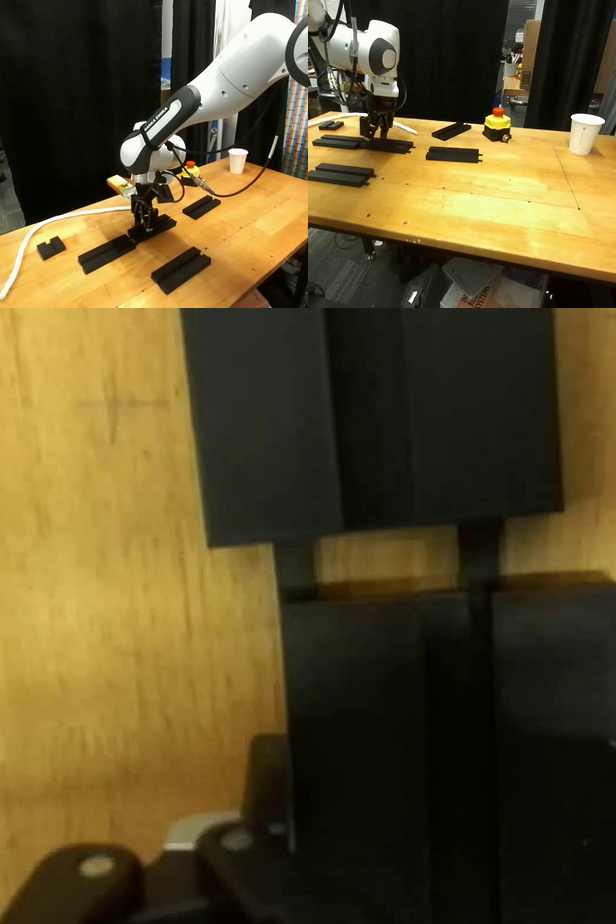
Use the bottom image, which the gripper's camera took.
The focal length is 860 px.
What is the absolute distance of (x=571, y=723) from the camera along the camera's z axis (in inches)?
5.98

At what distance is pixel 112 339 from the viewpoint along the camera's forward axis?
0.556 ft

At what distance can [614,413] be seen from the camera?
16.1cm

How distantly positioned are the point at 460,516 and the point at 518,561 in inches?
0.80

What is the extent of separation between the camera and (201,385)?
0.15 m

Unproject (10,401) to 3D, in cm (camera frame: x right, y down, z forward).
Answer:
(-5.9, -4.2, 17.3)

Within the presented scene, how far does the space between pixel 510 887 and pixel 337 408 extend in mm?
92

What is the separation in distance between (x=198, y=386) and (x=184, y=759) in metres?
0.07

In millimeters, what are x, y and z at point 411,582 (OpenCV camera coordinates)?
(20, -6, 169)

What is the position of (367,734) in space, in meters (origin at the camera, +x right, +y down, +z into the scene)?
(0.011, 0.022, 0.154)

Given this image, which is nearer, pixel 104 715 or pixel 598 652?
pixel 598 652

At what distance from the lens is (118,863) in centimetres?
10.9

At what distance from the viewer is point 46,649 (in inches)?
6.98

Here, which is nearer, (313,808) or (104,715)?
(313,808)

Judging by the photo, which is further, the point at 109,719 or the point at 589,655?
the point at 109,719

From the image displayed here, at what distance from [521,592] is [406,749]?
35mm

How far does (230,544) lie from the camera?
15.4 cm

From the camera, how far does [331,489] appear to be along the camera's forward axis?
151mm

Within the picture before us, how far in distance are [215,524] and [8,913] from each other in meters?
0.08

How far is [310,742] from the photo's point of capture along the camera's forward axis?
155mm

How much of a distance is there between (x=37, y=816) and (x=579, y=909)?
0.364 ft
